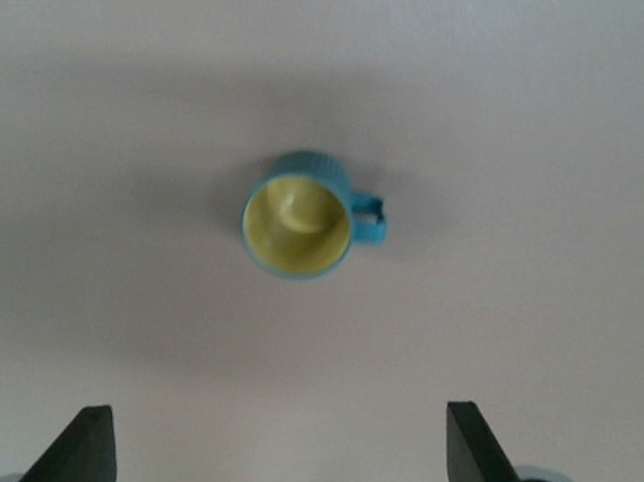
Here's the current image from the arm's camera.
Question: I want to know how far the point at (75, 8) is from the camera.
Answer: Approximately 454 millimeters.

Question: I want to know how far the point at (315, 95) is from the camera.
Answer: Approximately 465 millimeters.

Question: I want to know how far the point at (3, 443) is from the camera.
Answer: Approximately 621 millimeters.

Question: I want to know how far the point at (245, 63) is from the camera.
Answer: Approximately 460 millimeters.

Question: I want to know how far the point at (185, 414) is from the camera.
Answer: Approximately 588 millimeters.

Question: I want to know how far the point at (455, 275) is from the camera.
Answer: Approximately 513 millimeters.

